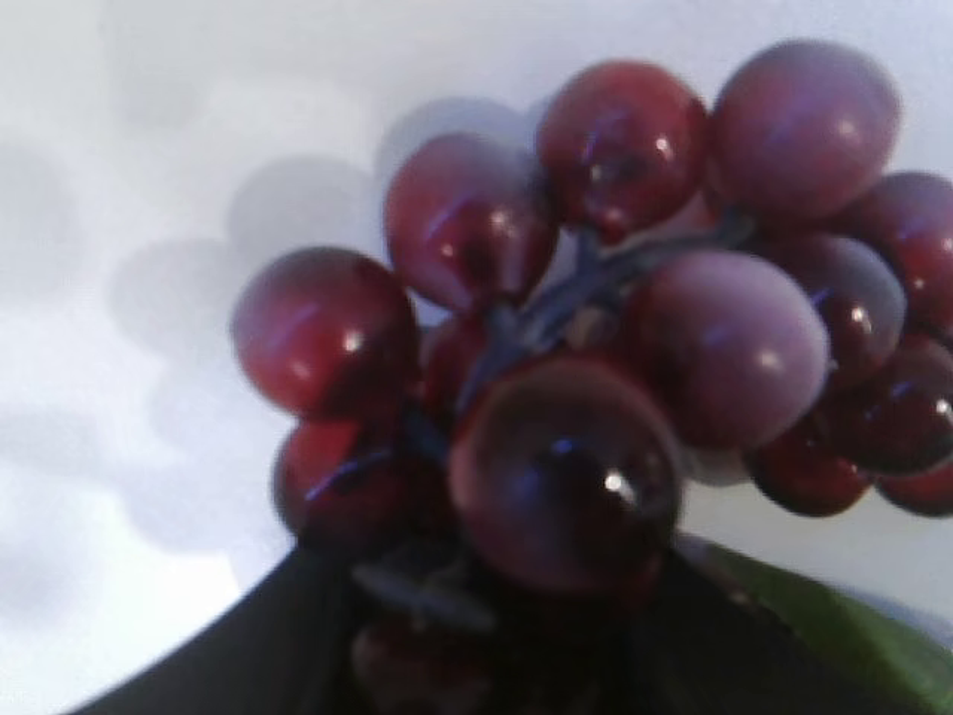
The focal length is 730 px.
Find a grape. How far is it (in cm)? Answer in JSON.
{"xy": [471, 230], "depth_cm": 8.2}
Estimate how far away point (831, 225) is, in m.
0.09
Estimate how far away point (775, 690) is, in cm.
6.2
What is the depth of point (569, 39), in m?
0.09
